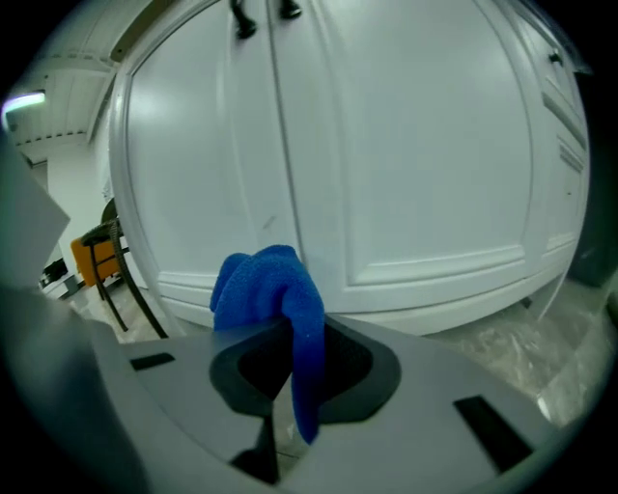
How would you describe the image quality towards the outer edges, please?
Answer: Dark corners with fisheye distortion
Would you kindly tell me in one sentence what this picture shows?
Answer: The picture shows a gripper holding a blue cloth in front of a white cabinet, seen through a wide-angle lens.
Tell me the distance from the viewpoint to the blue cloth at 266,284.
Answer: 8.9 cm
Range to the spot at pixel 262,334?
Answer: 6.9 cm
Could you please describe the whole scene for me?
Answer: A gripper with grey and black parts is holding a blue cloth in front of a white cabinet with dark handles. To the left, a dark chair and something orange can be seen further back in the room, under a light on the ceiling. On the right, there is some clear, crinkled plastic-like material near the floor.
Could you estimate how far the spot at pixel 253,289 is from the camera?
Answer: 8.8 cm
